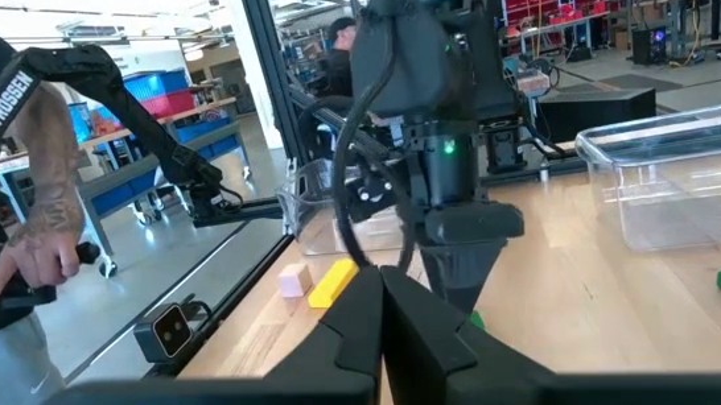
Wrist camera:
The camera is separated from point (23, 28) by 14 ft.
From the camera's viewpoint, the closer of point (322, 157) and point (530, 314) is point (530, 314).
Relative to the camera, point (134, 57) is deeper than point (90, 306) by 6 ft.
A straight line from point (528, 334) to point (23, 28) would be 18 ft long.
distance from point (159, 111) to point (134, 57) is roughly 4 ft
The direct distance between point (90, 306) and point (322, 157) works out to 8 ft.
